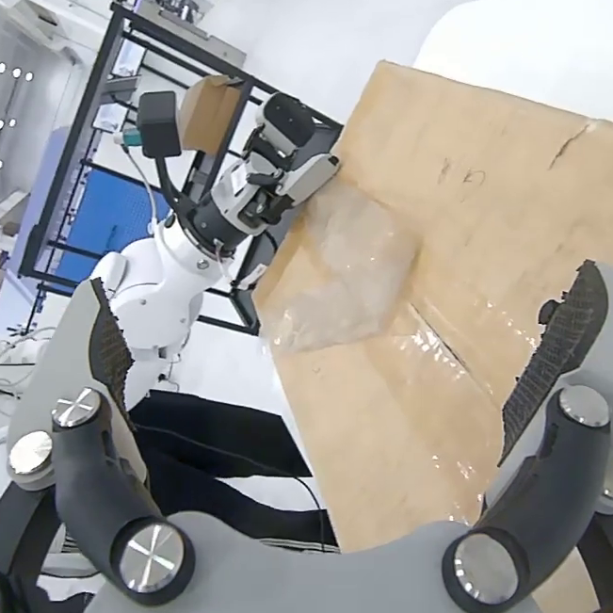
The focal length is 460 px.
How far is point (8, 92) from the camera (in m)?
4.72
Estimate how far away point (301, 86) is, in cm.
306.3
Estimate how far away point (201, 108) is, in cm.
121.8
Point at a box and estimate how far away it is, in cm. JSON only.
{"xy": [208, 107], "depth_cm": 122.2}
